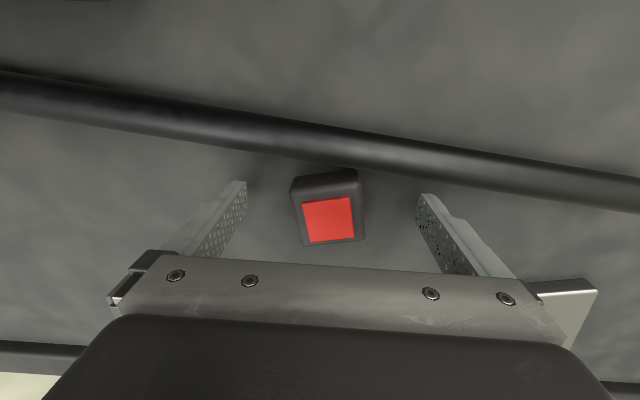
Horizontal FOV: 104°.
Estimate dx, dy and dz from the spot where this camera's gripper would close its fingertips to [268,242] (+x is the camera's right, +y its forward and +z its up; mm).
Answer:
(-49, 37, -34)

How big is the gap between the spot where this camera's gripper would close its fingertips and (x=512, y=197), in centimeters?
12.7

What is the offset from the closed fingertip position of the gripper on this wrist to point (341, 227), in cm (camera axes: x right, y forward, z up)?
(0.6, -0.7, -1.7)

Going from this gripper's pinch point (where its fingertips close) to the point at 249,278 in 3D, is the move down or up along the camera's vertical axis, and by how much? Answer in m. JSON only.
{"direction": "down", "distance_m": 0.022}

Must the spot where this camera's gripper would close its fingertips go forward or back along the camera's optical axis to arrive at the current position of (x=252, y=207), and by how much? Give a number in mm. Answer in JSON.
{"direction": "forward", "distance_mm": 22}

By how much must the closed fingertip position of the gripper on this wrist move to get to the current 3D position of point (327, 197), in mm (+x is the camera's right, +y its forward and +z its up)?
(-3, -13, 2)

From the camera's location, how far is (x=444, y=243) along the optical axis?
4.84 inches

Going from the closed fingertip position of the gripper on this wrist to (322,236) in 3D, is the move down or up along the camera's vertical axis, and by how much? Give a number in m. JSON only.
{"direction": "down", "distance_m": 0.023}

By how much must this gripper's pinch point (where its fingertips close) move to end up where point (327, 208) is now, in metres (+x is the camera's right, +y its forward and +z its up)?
(-0.003, -0.013, -0.005)

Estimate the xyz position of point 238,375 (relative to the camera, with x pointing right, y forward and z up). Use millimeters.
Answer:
(-16, 48, -34)

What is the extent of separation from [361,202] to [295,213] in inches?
1.64

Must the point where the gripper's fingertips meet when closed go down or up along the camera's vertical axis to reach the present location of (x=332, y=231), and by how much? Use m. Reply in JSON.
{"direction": "down", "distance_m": 0.020}

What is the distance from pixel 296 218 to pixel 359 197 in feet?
0.14

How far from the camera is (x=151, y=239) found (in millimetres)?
204

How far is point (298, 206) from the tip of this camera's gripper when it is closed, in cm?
2.3

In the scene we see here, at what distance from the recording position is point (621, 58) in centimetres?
13.3

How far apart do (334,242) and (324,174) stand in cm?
4.6

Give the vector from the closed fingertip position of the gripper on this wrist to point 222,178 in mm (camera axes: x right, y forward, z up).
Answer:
(-76, 12, 15)

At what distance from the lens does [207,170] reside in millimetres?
173

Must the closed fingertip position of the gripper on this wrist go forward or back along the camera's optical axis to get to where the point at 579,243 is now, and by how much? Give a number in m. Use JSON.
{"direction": "forward", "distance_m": 0.027}
